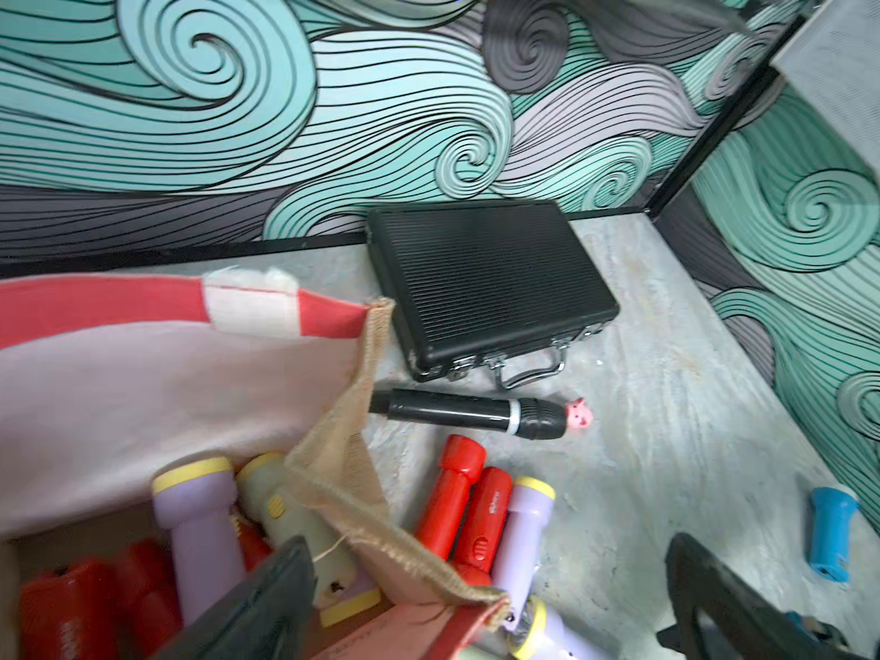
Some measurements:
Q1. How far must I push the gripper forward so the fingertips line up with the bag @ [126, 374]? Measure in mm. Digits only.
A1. 92

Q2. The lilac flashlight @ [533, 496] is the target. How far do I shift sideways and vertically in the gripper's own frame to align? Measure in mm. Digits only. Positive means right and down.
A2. [46, 214]

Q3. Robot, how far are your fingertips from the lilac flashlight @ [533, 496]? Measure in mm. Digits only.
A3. 297

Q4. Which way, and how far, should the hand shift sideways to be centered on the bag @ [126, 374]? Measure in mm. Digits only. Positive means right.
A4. -178

